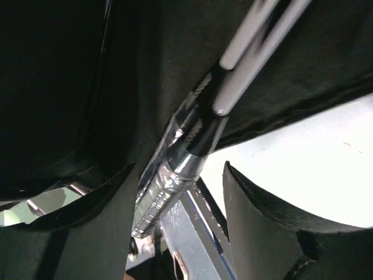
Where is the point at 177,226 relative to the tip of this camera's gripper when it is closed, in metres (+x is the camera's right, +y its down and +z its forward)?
(-0.020, 0.208, 0.498)

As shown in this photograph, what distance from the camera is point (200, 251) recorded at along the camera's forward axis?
20.32 inches

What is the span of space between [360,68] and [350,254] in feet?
0.402

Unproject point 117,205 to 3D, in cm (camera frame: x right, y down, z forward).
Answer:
(-2.7, 2.6, 9.8)

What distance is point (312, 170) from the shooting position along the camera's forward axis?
186mm

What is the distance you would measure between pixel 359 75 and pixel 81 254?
0.496 ft

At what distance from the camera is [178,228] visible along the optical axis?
63.5cm

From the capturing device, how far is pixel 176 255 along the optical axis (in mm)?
750

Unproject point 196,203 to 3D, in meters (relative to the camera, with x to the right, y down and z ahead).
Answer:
(0.018, 0.113, 0.451)

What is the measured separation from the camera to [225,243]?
0.383 metres

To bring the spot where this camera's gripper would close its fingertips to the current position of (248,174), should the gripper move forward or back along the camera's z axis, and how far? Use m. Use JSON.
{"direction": "forward", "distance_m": 0.118}

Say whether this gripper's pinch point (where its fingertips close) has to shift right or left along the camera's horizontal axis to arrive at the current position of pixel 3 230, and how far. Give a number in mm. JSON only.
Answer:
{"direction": "left", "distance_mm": 26}

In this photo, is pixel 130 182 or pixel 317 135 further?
pixel 317 135

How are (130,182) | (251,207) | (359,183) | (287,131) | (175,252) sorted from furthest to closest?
(175,252) > (287,131) > (359,183) > (130,182) > (251,207)

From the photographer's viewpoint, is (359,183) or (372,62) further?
(359,183)

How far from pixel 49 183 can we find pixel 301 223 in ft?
0.517

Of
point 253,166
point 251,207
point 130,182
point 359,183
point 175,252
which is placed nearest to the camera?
point 251,207

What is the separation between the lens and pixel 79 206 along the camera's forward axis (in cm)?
8.6

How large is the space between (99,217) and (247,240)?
0.054 m

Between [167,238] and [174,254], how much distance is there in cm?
6.7

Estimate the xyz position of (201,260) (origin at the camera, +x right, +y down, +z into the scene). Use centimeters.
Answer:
(3.1, 25.5, 53.0)

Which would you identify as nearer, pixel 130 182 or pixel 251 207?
pixel 251 207

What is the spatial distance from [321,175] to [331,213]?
29 millimetres

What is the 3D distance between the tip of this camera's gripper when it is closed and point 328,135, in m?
0.099

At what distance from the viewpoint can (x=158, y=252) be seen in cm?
112.9

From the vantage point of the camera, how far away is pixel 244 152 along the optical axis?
262mm

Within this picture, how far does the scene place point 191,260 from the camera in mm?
615
